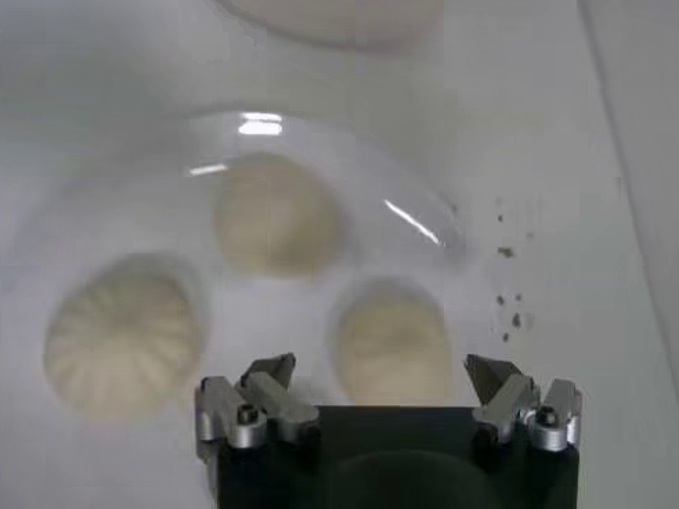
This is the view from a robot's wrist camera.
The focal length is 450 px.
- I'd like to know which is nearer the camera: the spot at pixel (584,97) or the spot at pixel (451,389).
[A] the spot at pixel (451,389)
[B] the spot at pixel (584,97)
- A
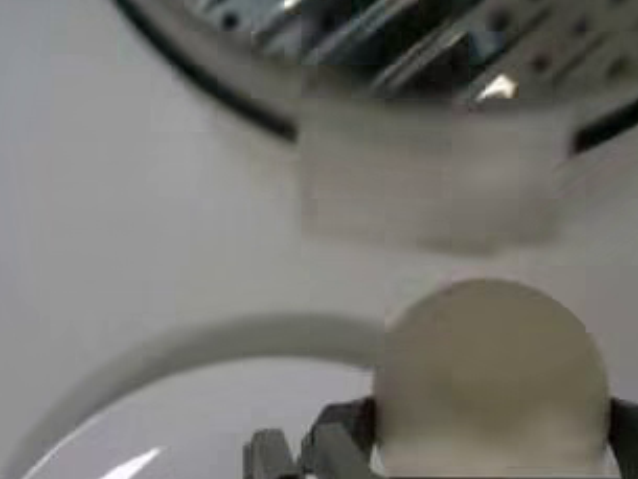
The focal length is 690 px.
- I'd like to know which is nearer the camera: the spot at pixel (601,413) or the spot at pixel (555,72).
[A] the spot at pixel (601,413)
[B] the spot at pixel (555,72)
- A
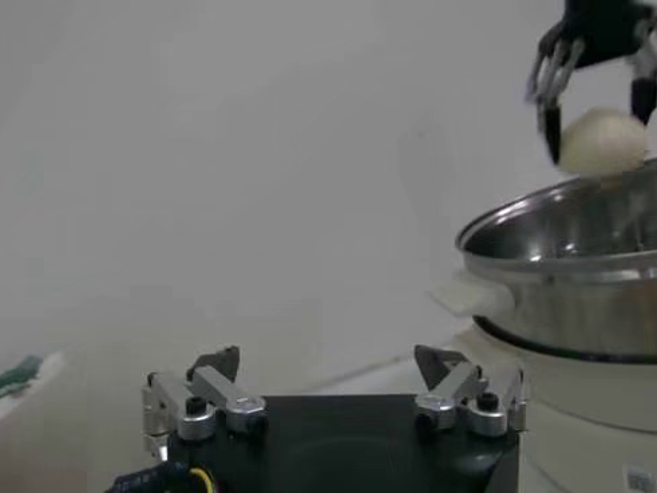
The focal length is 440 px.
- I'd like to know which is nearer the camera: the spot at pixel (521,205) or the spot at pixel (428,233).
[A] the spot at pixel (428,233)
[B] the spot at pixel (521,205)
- B
